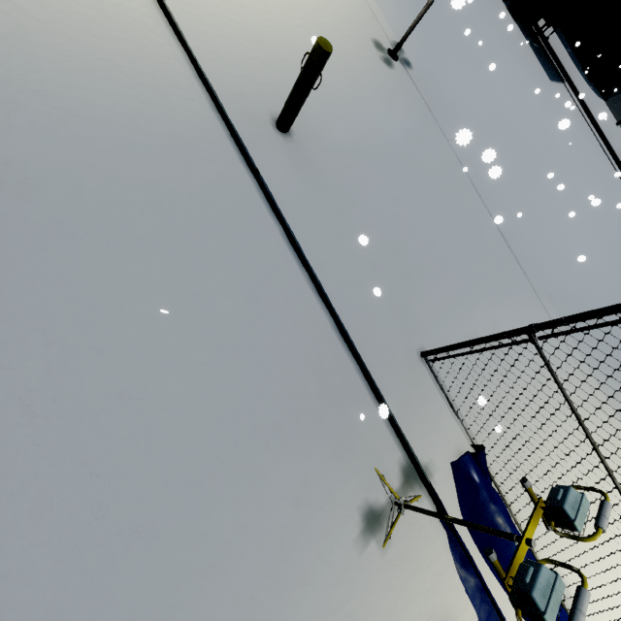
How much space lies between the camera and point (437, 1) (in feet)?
33.1

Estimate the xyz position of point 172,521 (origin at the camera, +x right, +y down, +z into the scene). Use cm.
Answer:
(-113, 172, 253)

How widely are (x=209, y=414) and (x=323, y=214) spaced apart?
9.39 ft

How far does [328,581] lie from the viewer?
117 inches

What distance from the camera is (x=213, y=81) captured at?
398 centimetres

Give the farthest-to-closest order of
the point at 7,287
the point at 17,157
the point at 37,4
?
the point at 37,4 → the point at 17,157 → the point at 7,287

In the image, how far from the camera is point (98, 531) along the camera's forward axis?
7.55 ft

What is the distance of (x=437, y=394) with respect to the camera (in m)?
4.26

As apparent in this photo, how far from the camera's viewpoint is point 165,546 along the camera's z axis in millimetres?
2461

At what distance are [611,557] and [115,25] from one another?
34.4ft

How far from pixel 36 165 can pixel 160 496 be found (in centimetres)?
313

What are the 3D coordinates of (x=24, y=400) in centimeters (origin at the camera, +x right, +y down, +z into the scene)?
(-213, 67, 231)

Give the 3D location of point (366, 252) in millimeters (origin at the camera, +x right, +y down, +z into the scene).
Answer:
(788, -816, 4387)

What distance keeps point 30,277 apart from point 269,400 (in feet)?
7.64

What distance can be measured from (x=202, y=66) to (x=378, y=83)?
12.0 ft

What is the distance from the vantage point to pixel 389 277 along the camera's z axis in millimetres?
4480

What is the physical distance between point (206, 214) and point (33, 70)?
6.79 ft

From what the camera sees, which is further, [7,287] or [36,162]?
[36,162]

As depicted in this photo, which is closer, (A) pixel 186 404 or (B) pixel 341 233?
(A) pixel 186 404

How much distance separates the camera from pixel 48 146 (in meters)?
2.92

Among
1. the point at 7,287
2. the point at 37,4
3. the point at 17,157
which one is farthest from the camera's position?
the point at 37,4

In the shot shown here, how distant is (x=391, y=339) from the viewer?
4141 millimetres

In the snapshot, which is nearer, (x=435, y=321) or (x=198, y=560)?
(x=198, y=560)
